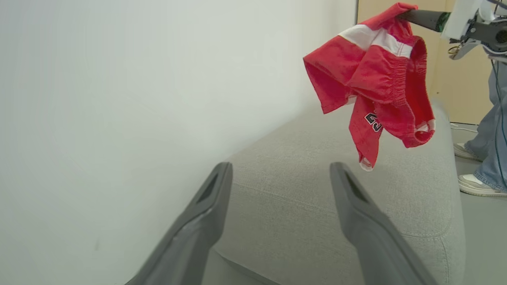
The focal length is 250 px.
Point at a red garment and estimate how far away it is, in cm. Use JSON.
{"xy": [368, 64], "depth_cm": 37.8}
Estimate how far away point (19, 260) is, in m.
0.477
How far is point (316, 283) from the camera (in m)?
0.519
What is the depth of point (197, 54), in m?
0.755
